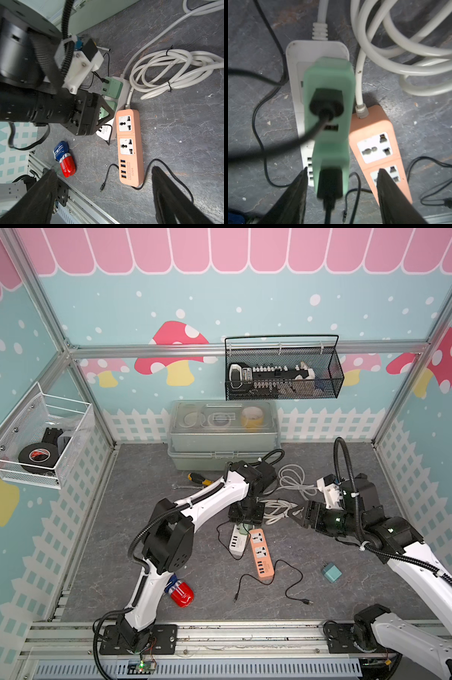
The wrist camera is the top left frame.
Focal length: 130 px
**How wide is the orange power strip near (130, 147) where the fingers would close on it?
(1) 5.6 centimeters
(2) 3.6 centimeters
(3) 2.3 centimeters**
1

